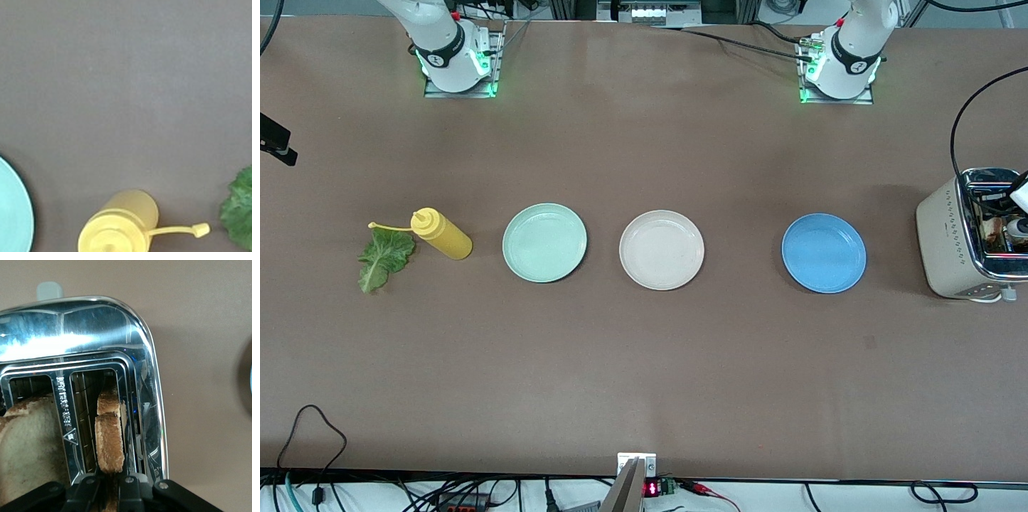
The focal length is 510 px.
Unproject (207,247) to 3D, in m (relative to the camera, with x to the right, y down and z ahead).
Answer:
(0.098, 0.148, 0.599)

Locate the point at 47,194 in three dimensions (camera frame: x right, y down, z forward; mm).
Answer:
(-94, 84, 632)

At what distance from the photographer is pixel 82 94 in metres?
0.62

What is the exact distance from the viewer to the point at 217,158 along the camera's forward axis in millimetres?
596

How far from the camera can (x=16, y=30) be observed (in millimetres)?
636

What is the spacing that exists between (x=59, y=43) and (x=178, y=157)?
192 millimetres

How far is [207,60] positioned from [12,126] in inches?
9.65

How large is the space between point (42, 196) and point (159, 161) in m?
0.15

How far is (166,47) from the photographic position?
23.82 inches

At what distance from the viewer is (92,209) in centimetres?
62.2

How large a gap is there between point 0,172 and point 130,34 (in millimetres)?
225

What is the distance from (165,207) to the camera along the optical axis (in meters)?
0.61

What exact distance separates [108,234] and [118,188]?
177mm

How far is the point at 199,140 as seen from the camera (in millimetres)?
600

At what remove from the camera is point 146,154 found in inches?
24.02

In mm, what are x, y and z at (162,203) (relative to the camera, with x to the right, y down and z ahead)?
(44, 93, 608)

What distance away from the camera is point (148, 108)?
2.000ft
